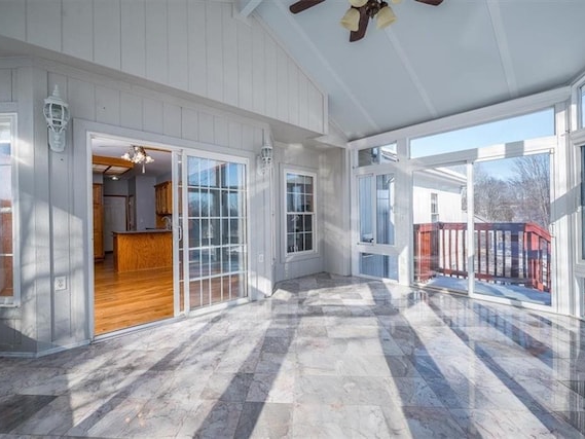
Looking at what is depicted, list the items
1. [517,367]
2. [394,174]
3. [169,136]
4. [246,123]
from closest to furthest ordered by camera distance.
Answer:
[517,367] → [169,136] → [246,123] → [394,174]

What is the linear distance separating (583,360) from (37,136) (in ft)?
16.4

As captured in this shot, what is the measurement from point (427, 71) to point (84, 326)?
15.9ft

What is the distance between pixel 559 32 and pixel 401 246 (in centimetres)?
318

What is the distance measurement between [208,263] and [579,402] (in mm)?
3480

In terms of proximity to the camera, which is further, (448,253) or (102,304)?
(448,253)

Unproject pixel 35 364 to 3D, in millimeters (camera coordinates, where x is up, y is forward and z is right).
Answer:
(-1205, 2374, -2137)

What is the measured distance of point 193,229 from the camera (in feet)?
11.7

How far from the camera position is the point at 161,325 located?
3.25 meters

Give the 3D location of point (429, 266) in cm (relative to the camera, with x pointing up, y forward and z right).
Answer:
(-78, 487, 225)

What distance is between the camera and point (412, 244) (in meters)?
4.90

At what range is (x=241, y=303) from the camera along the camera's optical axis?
4.03m

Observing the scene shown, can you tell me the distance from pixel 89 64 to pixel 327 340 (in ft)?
11.0

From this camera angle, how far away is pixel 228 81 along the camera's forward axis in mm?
3528

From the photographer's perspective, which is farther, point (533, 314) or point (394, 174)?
point (394, 174)

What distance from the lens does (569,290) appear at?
11.4 feet

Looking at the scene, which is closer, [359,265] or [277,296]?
[277,296]

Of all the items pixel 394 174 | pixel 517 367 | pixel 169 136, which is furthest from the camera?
pixel 394 174

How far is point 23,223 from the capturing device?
2512 millimetres

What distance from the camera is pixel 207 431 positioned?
5.35ft

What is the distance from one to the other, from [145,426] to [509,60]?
4.72m

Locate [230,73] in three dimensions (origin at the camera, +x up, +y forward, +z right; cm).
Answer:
(178, 355, -76)

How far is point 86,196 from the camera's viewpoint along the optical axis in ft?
9.16
